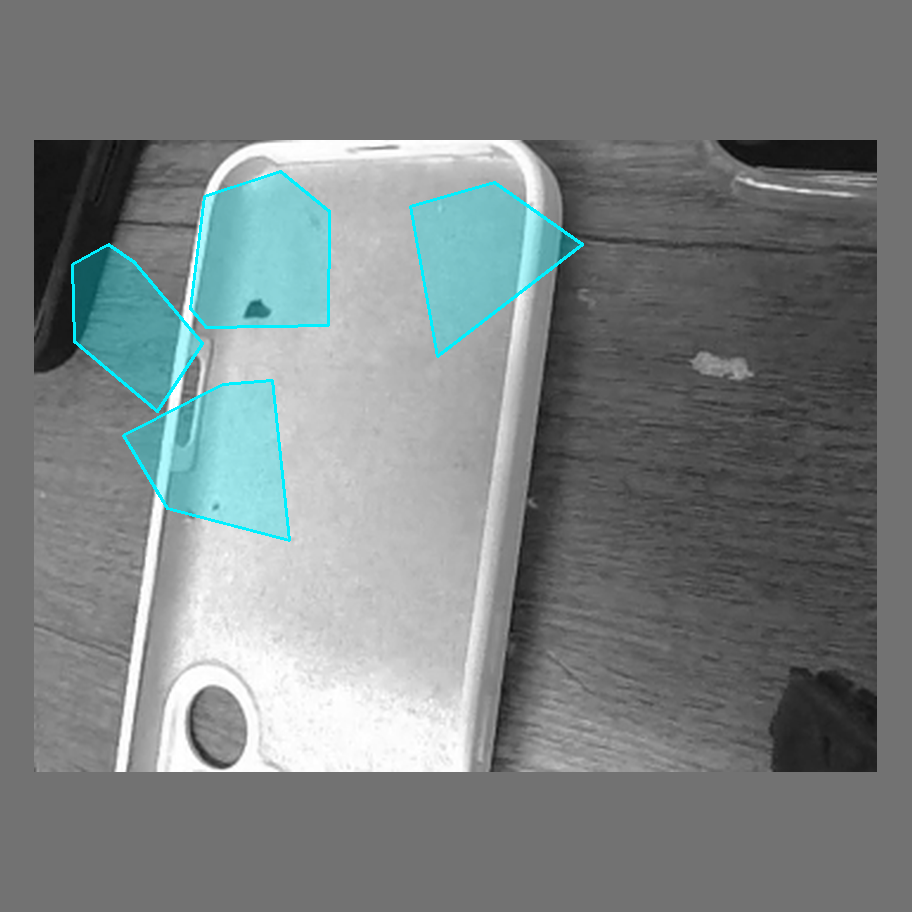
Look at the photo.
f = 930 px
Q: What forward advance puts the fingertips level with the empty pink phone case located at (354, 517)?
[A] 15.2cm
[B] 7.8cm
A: B
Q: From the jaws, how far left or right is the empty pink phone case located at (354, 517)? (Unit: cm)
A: 0.8cm left
